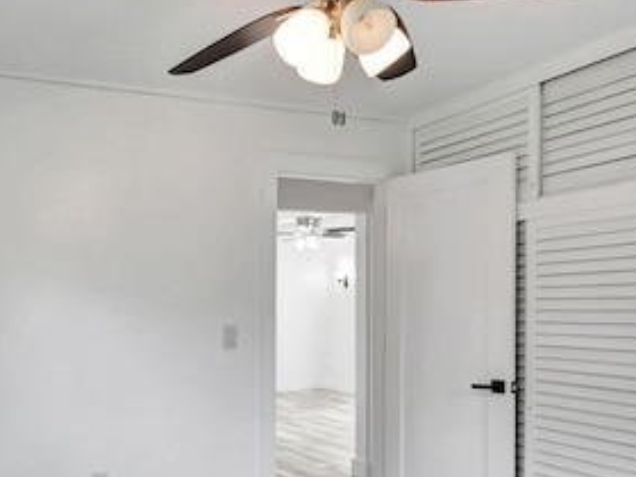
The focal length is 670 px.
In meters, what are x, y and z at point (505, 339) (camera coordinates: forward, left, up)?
(3.31, -0.82, -0.47)

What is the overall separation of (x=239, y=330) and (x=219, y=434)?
0.54 metres

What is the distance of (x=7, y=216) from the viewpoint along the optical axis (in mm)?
2835

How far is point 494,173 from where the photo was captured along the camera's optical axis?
3418mm

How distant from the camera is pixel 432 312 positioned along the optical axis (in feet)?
11.9

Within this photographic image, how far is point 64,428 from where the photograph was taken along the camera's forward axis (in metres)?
2.89

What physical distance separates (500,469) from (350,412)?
474cm

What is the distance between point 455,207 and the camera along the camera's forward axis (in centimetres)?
357

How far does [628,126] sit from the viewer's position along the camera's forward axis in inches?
118

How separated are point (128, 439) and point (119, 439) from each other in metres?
0.05

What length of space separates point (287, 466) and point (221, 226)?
262cm

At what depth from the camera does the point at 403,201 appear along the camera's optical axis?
12.5 feet

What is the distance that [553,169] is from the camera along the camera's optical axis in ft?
10.7

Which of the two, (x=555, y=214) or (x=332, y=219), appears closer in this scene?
(x=555, y=214)

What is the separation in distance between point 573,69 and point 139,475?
8.69 ft

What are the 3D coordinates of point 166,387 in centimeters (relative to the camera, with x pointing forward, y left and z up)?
(318, 75, -73)

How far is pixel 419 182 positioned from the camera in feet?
12.3

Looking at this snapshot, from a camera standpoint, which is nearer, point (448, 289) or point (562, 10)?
point (562, 10)

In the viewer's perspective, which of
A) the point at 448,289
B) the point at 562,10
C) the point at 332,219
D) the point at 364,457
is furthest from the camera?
the point at 332,219

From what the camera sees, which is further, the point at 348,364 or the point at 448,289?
the point at 348,364

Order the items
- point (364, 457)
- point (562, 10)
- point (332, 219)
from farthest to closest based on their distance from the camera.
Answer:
point (332, 219), point (364, 457), point (562, 10)

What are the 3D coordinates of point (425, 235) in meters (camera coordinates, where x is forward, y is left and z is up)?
(3.70, -0.53, 0.01)

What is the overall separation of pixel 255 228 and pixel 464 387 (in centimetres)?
128
